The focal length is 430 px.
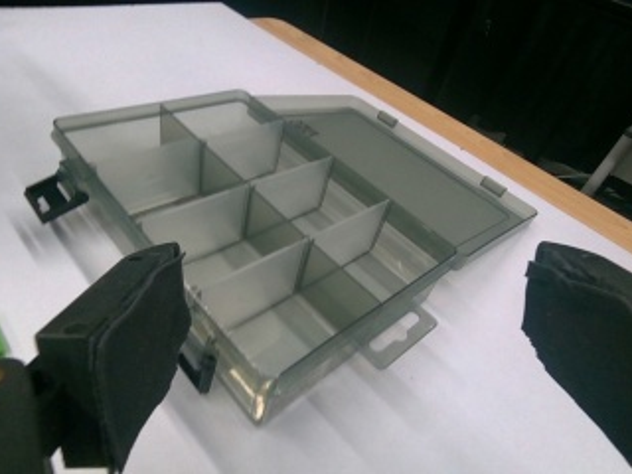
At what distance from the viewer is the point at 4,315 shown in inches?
7.57

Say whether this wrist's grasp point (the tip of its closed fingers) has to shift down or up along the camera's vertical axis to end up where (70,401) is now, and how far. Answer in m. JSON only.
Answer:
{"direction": "down", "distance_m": 0.017}

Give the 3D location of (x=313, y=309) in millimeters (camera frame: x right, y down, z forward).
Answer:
(-2, 38, 227)

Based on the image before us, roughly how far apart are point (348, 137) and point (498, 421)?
0.803ft

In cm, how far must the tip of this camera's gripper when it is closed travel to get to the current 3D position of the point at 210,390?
11.0

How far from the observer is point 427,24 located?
4.479 feet

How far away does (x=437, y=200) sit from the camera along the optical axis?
32.9 cm

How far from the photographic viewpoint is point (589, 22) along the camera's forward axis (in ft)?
5.33

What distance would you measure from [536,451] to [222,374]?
14.8 centimetres

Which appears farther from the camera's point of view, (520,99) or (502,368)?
(520,99)

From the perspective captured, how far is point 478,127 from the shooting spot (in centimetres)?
206.4

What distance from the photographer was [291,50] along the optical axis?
508mm

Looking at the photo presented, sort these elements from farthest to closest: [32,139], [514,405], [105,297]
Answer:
[32,139], [514,405], [105,297]

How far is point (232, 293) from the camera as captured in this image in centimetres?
18.9

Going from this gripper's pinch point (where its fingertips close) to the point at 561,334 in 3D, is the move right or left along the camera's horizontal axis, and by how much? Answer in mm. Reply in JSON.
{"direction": "right", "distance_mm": 37}

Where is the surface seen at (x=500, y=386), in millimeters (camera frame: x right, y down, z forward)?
(95, 76, 219)

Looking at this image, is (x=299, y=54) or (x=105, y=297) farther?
(x=299, y=54)

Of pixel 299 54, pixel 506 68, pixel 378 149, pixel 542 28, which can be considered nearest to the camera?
pixel 378 149

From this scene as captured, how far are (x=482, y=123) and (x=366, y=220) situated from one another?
2.04 meters

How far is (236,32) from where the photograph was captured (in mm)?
514

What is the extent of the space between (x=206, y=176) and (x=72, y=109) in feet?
0.48

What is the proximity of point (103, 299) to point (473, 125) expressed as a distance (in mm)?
2192

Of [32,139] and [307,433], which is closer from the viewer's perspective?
[307,433]

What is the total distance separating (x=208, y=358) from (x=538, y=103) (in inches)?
81.34

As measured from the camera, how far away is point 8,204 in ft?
0.79

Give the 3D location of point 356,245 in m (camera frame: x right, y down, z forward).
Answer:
(0.024, 0.005, 0.250)

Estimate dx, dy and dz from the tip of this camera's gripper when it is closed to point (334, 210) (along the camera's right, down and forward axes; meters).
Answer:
(0.003, -0.024, 0.174)
